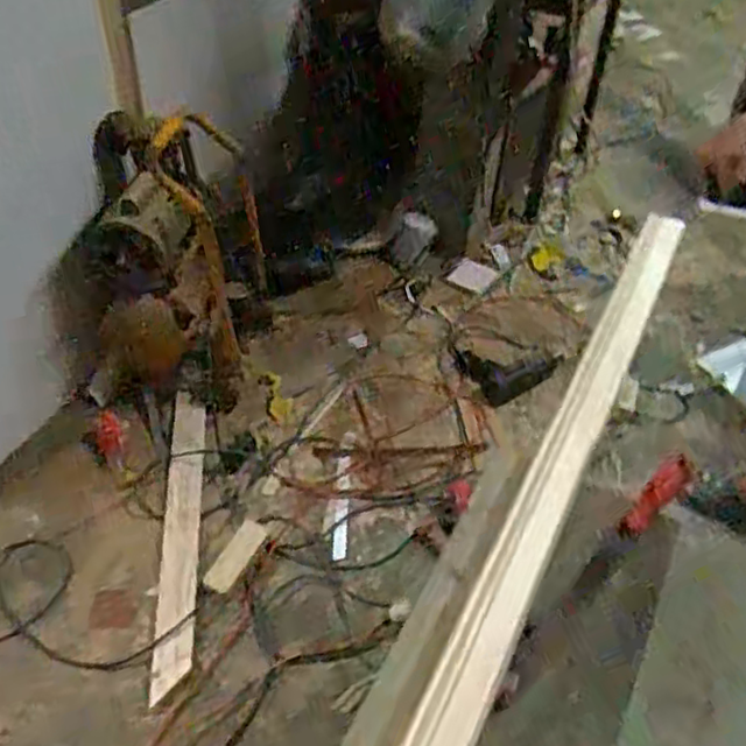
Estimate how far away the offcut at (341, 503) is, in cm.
176.7
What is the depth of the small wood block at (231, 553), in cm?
165.9
